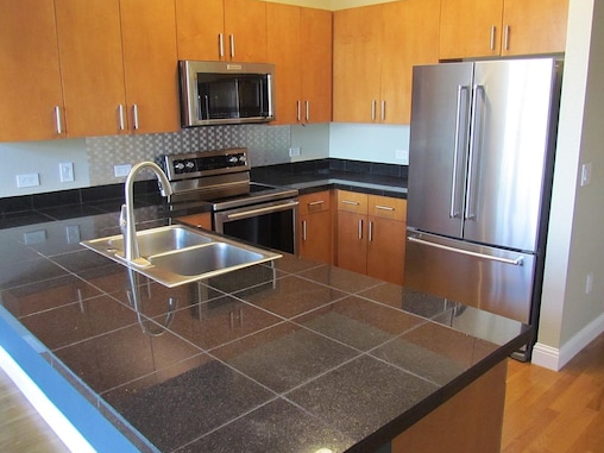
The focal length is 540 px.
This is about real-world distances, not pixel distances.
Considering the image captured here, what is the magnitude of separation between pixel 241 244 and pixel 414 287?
173 cm

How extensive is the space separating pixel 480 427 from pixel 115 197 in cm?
269

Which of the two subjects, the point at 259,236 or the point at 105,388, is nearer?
the point at 105,388

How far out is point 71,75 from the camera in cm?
294

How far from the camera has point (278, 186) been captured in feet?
13.3

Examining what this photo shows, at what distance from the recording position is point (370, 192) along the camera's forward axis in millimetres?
3991

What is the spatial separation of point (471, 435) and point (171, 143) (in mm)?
2838

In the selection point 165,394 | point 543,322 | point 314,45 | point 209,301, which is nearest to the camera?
point 165,394

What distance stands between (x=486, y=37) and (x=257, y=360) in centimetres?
291

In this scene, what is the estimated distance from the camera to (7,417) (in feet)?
8.85

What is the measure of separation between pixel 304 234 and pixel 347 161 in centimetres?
107

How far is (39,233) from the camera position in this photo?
2.62 meters

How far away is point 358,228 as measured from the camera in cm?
412

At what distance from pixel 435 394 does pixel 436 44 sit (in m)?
3.04

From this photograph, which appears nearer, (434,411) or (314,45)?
(434,411)

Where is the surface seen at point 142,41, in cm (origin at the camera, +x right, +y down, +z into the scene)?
(-95, -110, 318)

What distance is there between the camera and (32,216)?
9.85 feet

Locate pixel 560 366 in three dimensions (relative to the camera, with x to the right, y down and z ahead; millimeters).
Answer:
(1480, 804, 3165)

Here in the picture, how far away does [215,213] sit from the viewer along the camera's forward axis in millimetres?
3334

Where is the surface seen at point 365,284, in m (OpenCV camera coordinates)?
(0.22, 0.20, 1.88)

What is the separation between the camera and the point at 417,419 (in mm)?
1172

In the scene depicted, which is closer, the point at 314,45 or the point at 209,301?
the point at 209,301

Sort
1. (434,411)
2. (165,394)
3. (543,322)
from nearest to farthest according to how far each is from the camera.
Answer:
1. (165,394)
2. (434,411)
3. (543,322)
